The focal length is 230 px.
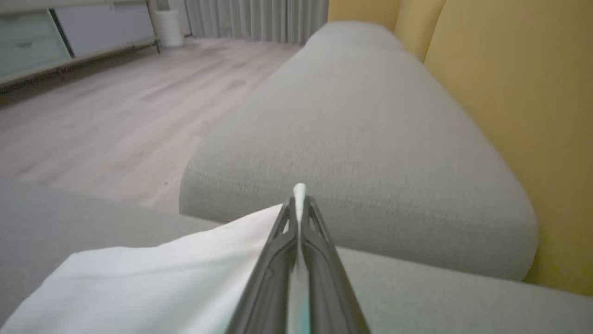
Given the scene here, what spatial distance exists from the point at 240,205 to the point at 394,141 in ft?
0.860

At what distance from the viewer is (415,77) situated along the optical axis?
66.6 cm

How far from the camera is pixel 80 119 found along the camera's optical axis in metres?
1.182

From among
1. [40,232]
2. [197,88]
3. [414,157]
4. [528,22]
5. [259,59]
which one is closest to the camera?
[40,232]

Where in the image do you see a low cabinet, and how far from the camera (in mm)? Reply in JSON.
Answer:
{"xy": [70, 42], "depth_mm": 1546}

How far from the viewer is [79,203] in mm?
248

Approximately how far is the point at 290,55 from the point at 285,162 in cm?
247.6

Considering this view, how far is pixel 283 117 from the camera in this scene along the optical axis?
1.386ft

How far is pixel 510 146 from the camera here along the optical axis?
0.416m

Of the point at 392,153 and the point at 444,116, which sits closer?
the point at 392,153

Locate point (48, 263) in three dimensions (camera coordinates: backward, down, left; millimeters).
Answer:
(-179, 65, 206)

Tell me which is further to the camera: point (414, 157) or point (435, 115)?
point (435, 115)

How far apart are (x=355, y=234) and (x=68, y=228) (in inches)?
12.45

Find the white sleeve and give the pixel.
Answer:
(162,273)

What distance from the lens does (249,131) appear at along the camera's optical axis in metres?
0.393

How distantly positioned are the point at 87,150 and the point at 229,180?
1.036m

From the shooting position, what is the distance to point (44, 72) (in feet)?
5.085

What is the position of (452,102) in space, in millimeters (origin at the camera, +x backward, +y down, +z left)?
(-545, -201, -377)

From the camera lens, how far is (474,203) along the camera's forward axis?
0.970 feet
